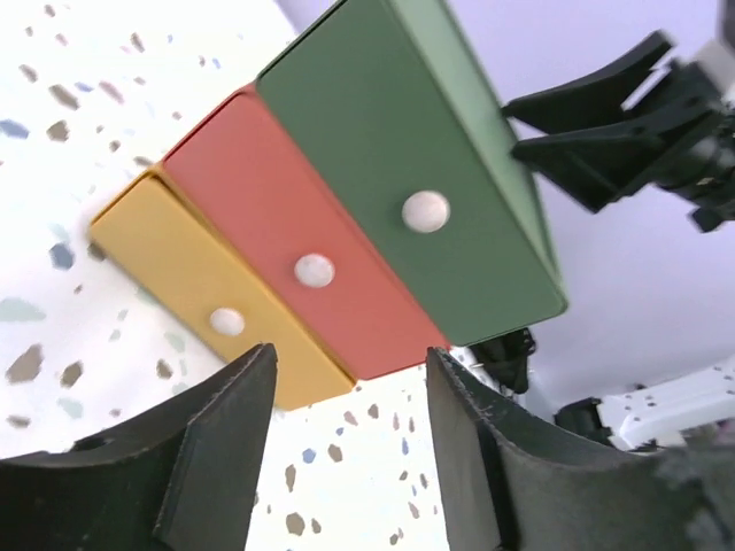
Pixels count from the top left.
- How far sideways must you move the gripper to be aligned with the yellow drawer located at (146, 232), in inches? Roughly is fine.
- Left 5 inches.
